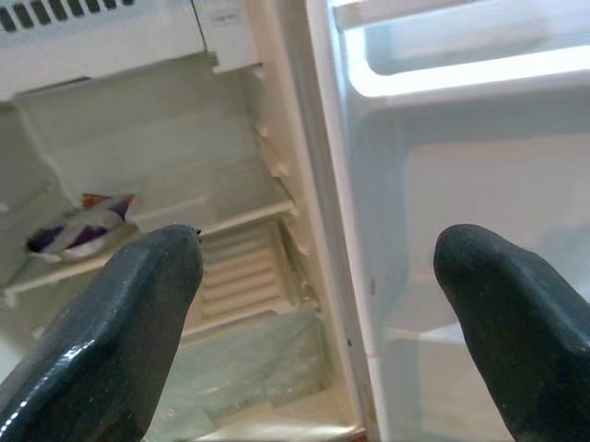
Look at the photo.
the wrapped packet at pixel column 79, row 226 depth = 20.1 inches.
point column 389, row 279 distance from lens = 12.9 inches.
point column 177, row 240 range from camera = 3.3 inches.
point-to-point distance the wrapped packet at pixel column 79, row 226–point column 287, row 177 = 11.5 inches.
